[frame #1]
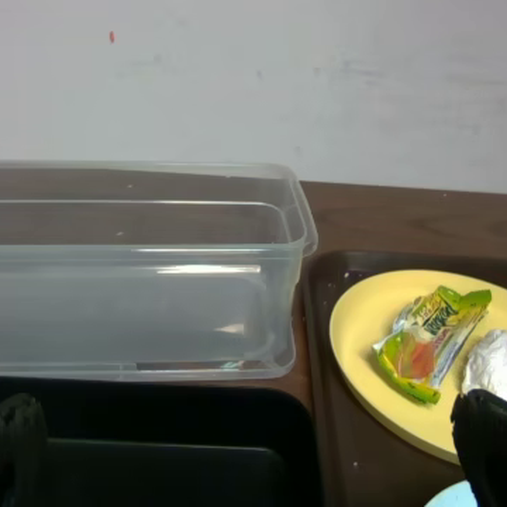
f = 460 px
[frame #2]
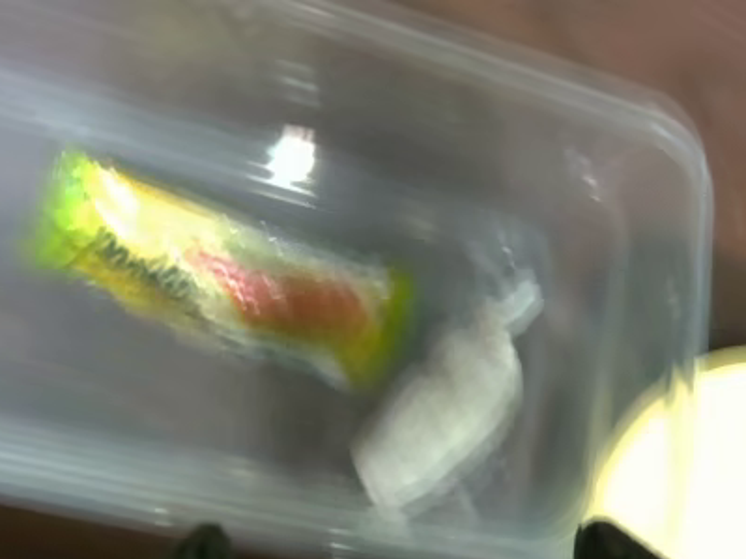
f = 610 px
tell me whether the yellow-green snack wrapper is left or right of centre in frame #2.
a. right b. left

b. left

